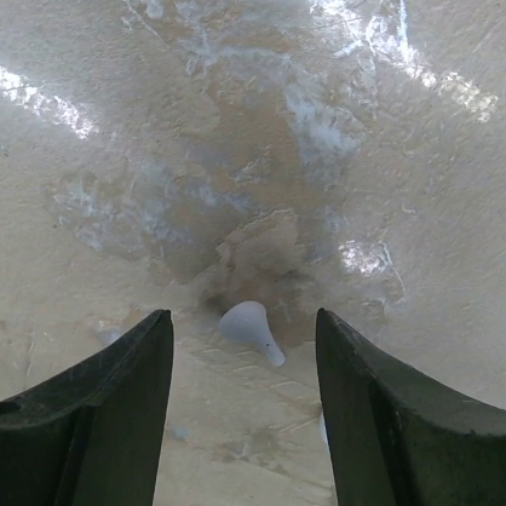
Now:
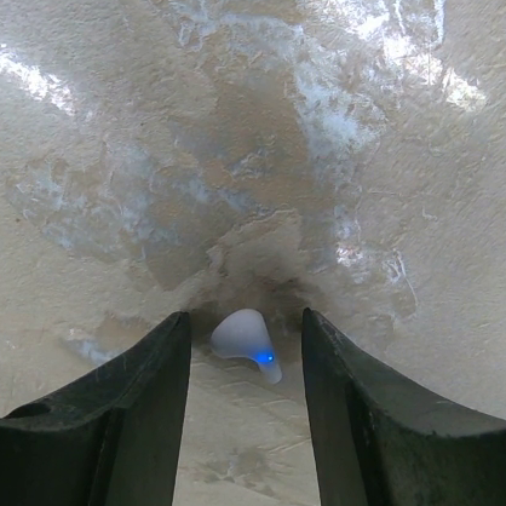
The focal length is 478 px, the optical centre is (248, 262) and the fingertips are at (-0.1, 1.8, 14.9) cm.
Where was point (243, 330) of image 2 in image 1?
[247, 319]
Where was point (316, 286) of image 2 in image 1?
[313, 276]
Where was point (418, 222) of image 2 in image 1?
[399, 216]
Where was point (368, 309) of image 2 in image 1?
[361, 295]
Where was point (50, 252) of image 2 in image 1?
[82, 253]
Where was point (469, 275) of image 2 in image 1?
[448, 262]
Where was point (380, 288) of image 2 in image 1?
[370, 277]
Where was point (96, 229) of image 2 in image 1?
[121, 232]
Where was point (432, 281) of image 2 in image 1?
[416, 268]
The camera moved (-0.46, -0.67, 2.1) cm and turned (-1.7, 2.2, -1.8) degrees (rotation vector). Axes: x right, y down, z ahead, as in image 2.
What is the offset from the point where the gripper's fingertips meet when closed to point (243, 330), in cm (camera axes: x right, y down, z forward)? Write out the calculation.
Same point in image 1: (247, 319)
Lens distortion: small
Without the rotation = (247, 319) rotated by (1.7, -2.2, 1.8) degrees = (227, 304)
Parallax in y = 304 - 330 = -26 px
Pixels from centre = 304 - 262 = 42 px
Depth = (focal length * move down - pixels from centre * move ahead) / parallax = (478 * (-0.67) - 42 * 2.1) / (-26) = (-320.26 - 88.2) / (-26) = -408.46 / (-26) = 15.7 cm
Right of the camera = (x - centre x) * depth / focal length = (243 - 248) * 15.7 / 478 = -0.2 cm
Down from the camera = (y - centre y) * depth / focal length = (330 - 262) * 15.7 / 478 = 2.2 cm
From the fingertips = (right, down, depth) - fingertips = (-0.2, 2.2, 15.7) - (-0.1, 1.8, 14.9) = (-0.1, 0.4, 0.8) cm
Between the fingers? yes
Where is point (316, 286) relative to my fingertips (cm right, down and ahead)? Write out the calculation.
Same point in image 1: (313, 276)
Lens distortion: small
Without the rotation = (313, 276) rotated by (1.7, -2.2, 1.8) degrees = (294, 264)
Parallax in x = 294 - 316 = -22 px
Pixels from centre = 294 - 248 = 46 px
Depth = (focal length * move right - pixels from centre * move ahead) / parallax = (478 * (-0.46) - 46 * 2.1) / (-22) = (-219.88 - 96.6) / (-22) = -316.48 / (-22) = 14.4 cm
Right of the camera = (x - centre x) * depth / focal length = (316 - 248) * 14.4 / 478 = 2.0 cm
Down from the camera = (y - centre y) * depth / focal length = (286 - 262) * 14.4 / 478 = 0.7 cm
From the fingertips = (right, down, depth) - fingertips = (2.0, 0.7, 14.4) - (-0.1, 1.8, 14.9) = (2.1, -1.1, -0.5) cm
Between the fingers? maybe
